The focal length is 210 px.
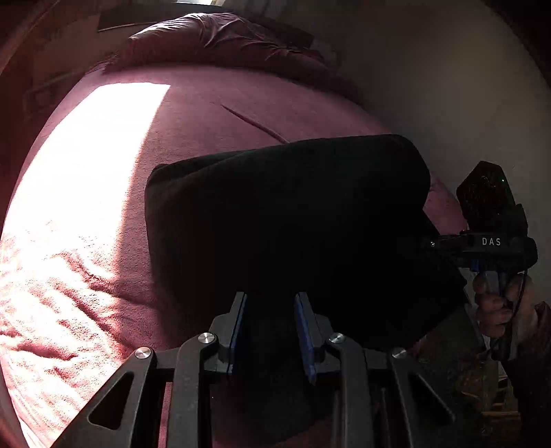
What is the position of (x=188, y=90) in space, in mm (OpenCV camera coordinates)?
(-263, -478, 517)

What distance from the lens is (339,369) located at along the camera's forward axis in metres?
0.066

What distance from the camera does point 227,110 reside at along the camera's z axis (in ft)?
1.641

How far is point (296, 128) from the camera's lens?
56.4cm

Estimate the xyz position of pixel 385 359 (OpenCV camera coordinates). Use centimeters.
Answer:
(4.6, 4.7, 6.8)

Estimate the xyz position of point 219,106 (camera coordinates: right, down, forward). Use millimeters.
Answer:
(-146, -376, 497)

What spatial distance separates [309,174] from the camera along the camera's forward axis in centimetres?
18.6

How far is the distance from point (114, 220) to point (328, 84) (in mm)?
1728

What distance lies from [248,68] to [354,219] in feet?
4.131

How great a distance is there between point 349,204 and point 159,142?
0.367 meters

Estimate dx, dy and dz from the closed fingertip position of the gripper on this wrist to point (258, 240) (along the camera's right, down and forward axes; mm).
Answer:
(-10, -36, 38)

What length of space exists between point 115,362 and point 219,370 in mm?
165

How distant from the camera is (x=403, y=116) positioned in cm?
150.9

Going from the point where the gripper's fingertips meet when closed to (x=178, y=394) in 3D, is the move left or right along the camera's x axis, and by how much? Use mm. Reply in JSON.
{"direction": "left", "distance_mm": 28}

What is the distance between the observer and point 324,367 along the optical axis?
0.069 m

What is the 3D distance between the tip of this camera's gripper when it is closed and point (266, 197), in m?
0.085

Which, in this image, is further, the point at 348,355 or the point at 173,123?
the point at 173,123

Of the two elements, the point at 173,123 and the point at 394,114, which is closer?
the point at 173,123

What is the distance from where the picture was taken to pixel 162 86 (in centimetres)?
49.5

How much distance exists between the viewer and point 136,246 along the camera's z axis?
8.65 inches

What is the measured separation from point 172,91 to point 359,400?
760 millimetres

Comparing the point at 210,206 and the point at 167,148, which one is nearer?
the point at 210,206

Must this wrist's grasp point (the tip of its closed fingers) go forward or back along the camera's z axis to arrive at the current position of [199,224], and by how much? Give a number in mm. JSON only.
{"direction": "forward", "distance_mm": 38}

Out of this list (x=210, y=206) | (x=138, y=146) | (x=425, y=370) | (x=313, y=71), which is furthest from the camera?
(x=313, y=71)

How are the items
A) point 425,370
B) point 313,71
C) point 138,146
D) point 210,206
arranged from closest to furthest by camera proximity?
point 425,370, point 210,206, point 138,146, point 313,71

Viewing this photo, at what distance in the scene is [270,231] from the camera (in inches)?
6.70

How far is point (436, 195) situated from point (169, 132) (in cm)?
115.0
